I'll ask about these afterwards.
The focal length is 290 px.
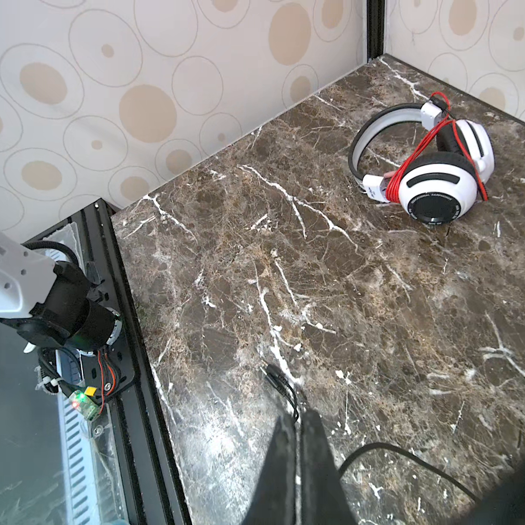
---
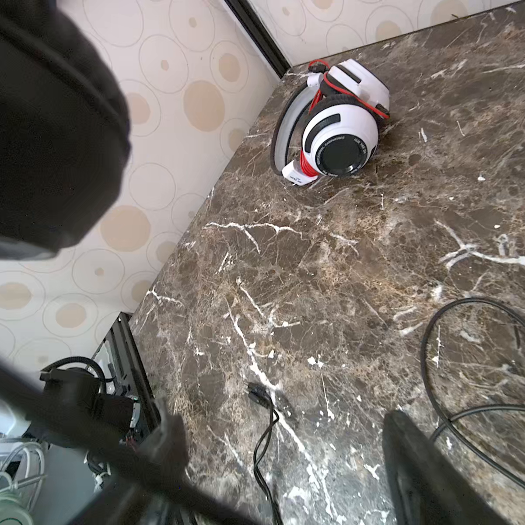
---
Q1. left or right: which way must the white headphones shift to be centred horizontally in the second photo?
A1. left

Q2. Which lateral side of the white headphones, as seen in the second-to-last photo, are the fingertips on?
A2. left

